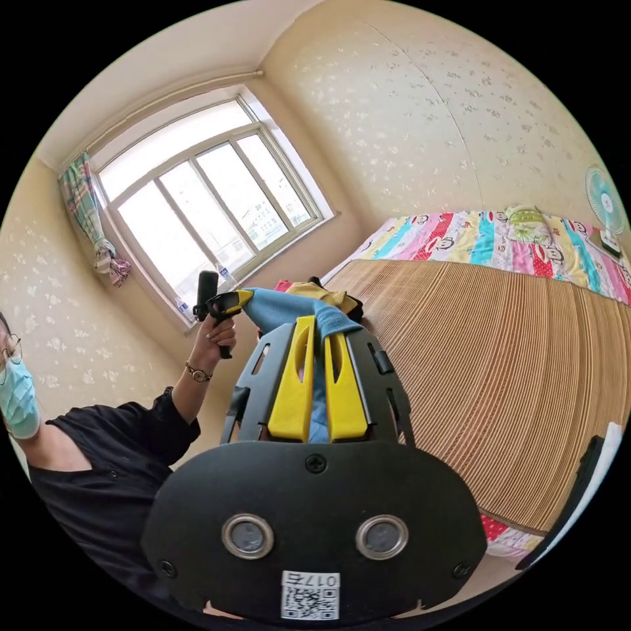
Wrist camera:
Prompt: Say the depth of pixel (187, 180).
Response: About 109.1 centimeters

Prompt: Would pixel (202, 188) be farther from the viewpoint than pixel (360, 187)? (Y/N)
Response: N

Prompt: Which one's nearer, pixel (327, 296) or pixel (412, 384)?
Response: Pixel (412, 384)

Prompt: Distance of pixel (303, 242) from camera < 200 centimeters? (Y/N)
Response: Y

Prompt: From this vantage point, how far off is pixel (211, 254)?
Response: About 136.7 centimeters

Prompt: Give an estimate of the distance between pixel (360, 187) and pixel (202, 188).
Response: About 147.0 centimeters

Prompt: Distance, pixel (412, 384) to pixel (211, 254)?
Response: About 165.2 centimeters

